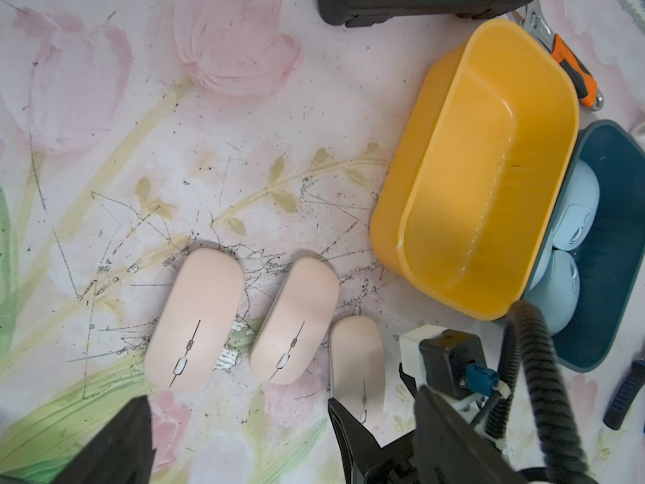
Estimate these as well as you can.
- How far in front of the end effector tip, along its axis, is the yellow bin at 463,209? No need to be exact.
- It's 11 inches.
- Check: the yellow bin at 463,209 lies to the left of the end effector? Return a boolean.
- False
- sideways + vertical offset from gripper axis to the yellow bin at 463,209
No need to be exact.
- It's 8 inches to the right and 3 inches down.
